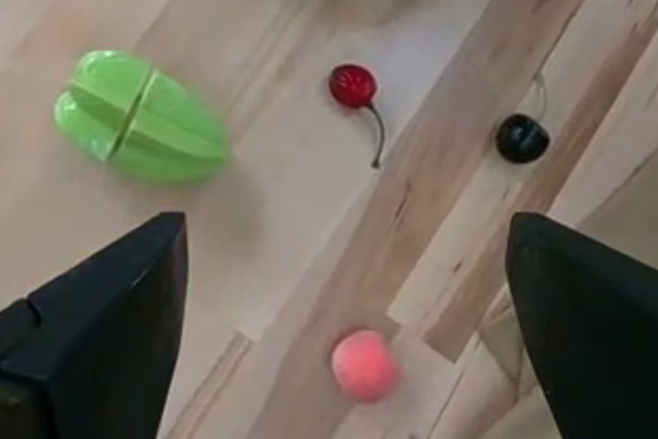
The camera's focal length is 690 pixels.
<question>Compared with 0.043 m, is the pink ball at (368, 374) narrower?</question>
<answer>yes</answer>
<question>Pretend the robot grabs the pink ball at (368, 374) and brings it to the dark ball at (523, 136). Does the gripper carry it left or right in the frame?</question>
<answer>right</answer>
<question>which direction does the dark ball at (523, 136) need to be dragged to reach the red cherry at (353, 88), right or left?</question>
<answer>left</answer>
<question>When the pink ball at (368, 374) is moved to the red cherry at (353, 88), is the motion up or down in the image?</question>
<answer>up</answer>
